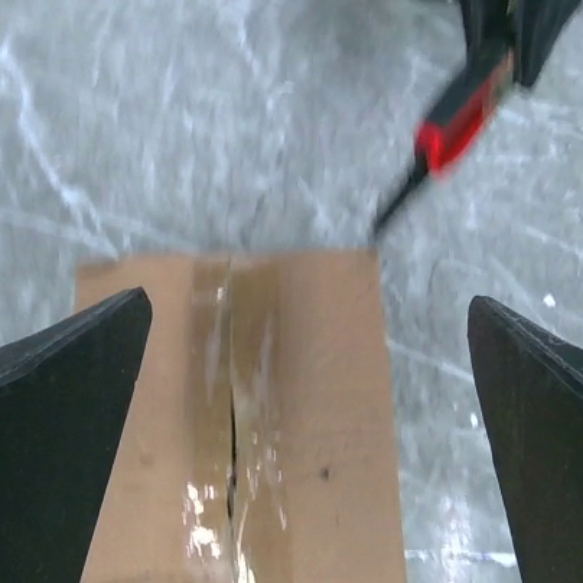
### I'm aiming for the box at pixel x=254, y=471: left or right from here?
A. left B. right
A

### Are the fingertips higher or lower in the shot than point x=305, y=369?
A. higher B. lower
A

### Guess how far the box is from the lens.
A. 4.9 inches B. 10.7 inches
B

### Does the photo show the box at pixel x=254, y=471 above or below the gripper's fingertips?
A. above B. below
B

